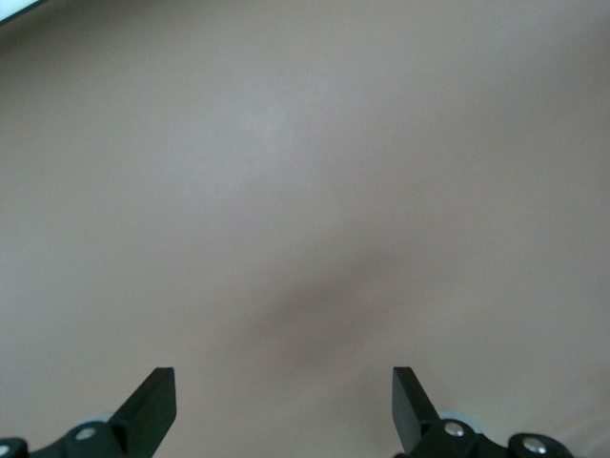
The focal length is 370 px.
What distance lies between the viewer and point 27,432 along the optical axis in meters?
0.243

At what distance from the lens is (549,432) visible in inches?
11.55

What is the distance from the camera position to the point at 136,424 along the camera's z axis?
116 mm

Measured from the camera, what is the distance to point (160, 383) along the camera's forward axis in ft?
0.454

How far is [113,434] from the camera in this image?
0.341 feet

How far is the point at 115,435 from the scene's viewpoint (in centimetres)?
10.5

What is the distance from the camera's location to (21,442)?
9.9cm
